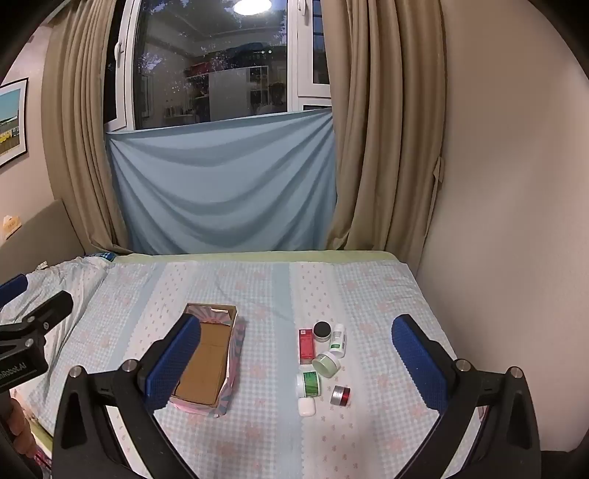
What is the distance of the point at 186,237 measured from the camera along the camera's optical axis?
3.860ft

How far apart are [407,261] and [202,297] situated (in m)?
0.938

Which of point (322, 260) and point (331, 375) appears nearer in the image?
point (331, 375)

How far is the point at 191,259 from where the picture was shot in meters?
0.966

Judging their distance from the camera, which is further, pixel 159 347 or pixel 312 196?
pixel 312 196

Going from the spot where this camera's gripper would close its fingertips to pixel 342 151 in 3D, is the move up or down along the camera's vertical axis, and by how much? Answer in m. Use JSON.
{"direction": "up", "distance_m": 0.412}

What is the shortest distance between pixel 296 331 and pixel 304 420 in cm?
28.8

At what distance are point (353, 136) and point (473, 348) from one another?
2.959 ft

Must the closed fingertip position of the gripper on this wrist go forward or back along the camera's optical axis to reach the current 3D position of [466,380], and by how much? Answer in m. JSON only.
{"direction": "back", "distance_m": 0.079}

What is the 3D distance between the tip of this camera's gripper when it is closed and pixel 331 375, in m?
0.515

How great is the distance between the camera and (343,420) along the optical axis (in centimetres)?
43.6

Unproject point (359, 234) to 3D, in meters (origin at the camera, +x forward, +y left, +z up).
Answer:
(0.988, -0.290, 0.068)

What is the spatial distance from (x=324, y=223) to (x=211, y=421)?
1020mm

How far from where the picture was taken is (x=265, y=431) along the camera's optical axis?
41.5 cm

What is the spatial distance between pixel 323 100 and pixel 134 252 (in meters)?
1.388

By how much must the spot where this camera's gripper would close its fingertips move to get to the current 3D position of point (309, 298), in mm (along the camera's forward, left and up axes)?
(660, -51, -136)

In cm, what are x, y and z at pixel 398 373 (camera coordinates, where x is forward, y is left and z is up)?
(53.2, -29.8, -35.4)

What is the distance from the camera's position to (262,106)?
0.843 meters

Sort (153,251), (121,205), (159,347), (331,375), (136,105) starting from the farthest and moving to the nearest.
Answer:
(153,251)
(121,205)
(136,105)
(331,375)
(159,347)

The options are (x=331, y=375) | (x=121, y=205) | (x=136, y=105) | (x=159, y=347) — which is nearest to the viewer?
(x=159, y=347)

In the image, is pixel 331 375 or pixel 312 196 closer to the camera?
pixel 331 375

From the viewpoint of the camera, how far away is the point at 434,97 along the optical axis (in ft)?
1.912

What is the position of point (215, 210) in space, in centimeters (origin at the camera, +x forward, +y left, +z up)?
(111.3, 41.1, 20.2)

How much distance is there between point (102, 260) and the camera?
85.3 cm

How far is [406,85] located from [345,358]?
3.111 feet

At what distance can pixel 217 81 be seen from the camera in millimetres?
755

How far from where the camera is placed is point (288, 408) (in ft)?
1.547
